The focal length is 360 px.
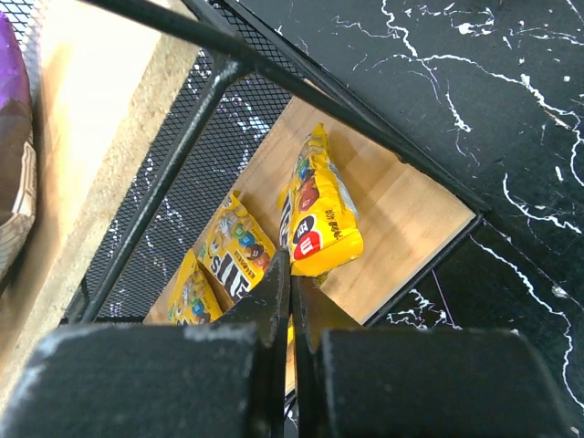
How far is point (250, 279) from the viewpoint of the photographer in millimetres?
221

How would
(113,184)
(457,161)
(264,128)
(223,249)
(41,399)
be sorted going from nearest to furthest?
(41,399) < (113,184) < (457,161) < (223,249) < (264,128)

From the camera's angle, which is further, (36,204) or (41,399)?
(36,204)

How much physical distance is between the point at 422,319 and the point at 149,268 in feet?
1.014

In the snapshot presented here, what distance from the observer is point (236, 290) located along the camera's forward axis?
23.0 cm

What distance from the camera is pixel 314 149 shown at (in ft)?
0.617

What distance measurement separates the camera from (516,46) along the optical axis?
0.177 metres

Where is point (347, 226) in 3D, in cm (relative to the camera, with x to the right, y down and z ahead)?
(2.0, 0.1, 13.7)

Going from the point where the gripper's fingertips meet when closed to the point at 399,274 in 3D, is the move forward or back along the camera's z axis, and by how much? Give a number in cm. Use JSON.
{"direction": "forward", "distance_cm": 3.6}

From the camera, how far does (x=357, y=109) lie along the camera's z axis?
0.231 meters

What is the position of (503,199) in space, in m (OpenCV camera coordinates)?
(0.100, -0.011, 0.171)

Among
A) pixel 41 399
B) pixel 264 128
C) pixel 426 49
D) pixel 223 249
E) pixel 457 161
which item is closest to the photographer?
pixel 41 399

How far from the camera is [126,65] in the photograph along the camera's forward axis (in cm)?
6.6

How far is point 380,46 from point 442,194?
0.118m

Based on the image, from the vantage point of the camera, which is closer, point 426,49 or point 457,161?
point 457,161

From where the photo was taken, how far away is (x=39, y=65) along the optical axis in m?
0.125

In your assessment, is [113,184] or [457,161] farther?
[457,161]

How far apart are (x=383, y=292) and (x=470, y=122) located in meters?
0.101

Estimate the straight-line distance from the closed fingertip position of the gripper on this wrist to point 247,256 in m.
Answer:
0.083

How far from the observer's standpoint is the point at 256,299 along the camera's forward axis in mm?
95

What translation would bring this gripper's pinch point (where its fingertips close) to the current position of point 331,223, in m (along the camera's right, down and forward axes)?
(0.016, -0.019, -0.012)

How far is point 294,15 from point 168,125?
0.198 meters

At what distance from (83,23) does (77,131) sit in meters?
0.034

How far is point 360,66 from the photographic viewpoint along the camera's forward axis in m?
0.241

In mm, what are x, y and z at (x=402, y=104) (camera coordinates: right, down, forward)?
(65, -72, 215)

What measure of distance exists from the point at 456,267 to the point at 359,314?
0.381 feet

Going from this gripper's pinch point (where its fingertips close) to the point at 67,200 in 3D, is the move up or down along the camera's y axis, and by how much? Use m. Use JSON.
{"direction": "up", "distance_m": 0.024}
